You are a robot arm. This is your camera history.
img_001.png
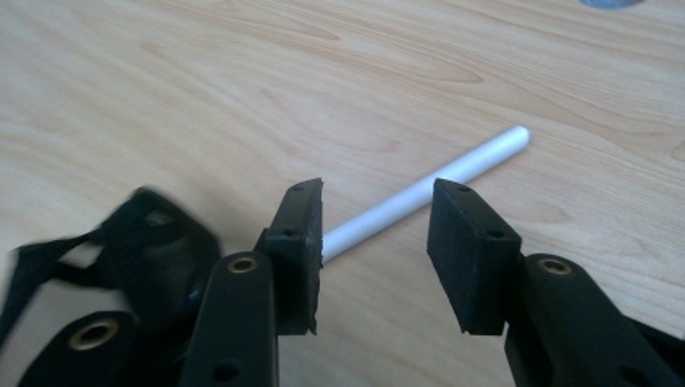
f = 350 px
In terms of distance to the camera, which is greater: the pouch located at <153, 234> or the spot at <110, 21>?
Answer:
The spot at <110, 21>.
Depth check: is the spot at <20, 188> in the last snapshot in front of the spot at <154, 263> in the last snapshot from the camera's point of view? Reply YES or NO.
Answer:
NO.
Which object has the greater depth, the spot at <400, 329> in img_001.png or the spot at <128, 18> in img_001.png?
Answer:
The spot at <128, 18> in img_001.png.
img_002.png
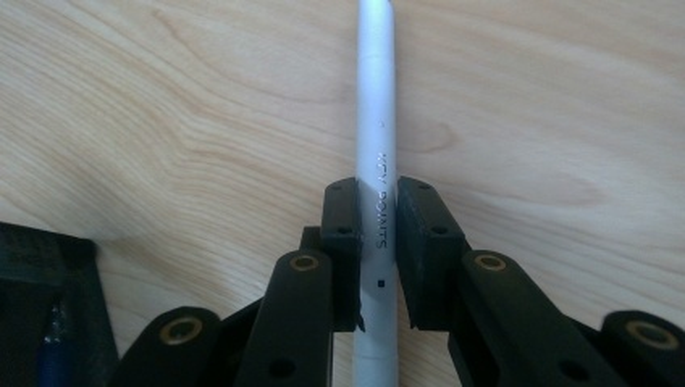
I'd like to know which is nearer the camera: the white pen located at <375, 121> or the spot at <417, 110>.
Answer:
The white pen located at <375, 121>.
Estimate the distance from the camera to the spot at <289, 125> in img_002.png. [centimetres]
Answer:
13.4 cm.
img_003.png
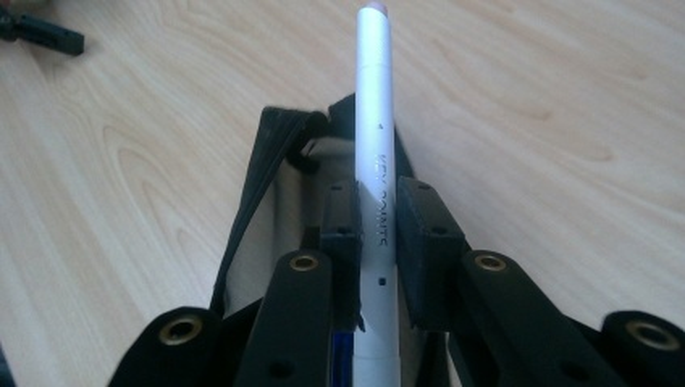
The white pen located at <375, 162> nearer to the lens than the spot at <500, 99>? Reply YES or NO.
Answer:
YES.
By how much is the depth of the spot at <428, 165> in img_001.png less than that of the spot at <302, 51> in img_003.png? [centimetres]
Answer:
8.1 cm.
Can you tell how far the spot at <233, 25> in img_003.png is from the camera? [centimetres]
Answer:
29.5 cm.
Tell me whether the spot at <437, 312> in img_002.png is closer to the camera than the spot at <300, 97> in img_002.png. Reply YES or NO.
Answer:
YES.
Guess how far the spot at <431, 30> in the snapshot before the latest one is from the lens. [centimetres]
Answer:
13.5 cm.
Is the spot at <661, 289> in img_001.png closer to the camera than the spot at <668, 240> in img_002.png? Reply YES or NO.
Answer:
NO.
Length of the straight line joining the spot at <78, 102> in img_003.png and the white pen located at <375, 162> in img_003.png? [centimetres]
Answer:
30.1 cm.
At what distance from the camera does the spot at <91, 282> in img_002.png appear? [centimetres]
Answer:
12.7 cm.
